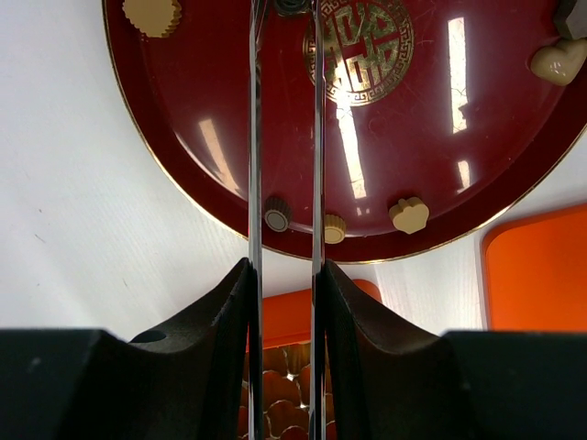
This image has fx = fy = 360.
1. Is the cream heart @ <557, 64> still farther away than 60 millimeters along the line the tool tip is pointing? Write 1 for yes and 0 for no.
1
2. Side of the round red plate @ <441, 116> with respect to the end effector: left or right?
For the round red plate, it's right.
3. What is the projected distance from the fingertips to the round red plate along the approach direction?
131 millimeters ahead.
